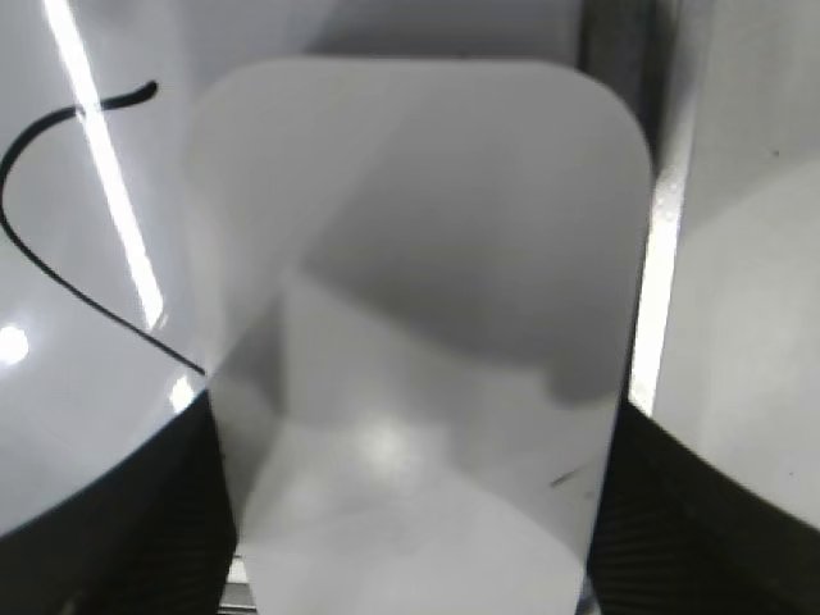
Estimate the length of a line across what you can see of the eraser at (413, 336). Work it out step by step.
Real size ≈ 5.5 cm
Edge pixels: (240, 336), (628, 336)
Size in the image = 628 − 240 = 388 px
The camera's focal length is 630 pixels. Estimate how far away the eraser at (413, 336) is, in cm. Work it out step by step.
Distance = focal length × real size / size in the image = 630 × 5.5 / 388 = 8.9 cm
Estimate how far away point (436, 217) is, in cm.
8.3
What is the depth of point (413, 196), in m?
0.08
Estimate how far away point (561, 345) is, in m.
0.09
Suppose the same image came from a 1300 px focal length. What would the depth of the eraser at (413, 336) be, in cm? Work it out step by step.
Distance = focal length × real size / size in the image = 1300 × 5.5 / 388 = 18.4 cm
